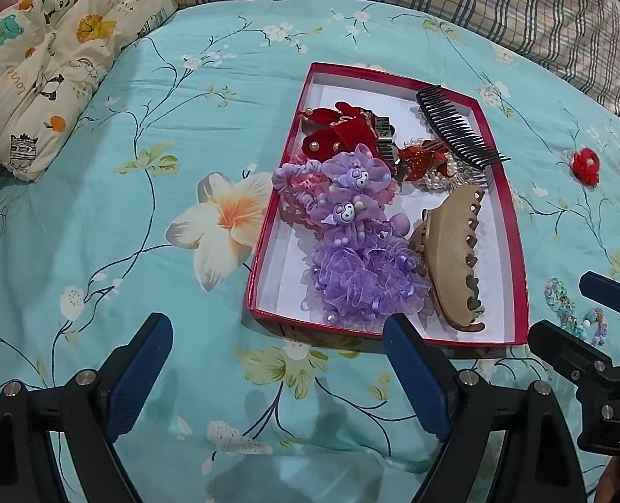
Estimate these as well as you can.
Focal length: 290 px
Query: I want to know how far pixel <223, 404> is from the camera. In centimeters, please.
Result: 15.8cm
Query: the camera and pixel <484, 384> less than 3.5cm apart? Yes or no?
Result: no
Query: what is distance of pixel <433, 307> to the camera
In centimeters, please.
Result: 19.0cm
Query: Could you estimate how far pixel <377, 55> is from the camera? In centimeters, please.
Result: 32.3cm
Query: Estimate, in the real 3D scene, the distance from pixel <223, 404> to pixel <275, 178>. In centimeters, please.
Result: 15.7cm
